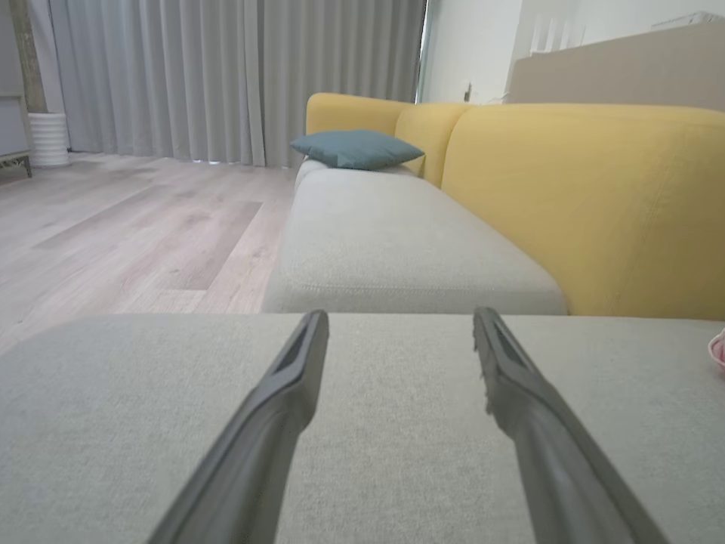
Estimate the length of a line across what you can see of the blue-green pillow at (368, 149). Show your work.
Real size: about 64.1 cm
Edge pixels: (291, 144), (424, 154)
Size in pixels = sqrt((424 - 291)^2 + (154 - 144)^2) = 133 px
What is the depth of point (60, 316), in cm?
97.2
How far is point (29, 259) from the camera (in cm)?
124.8
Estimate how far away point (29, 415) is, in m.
0.26
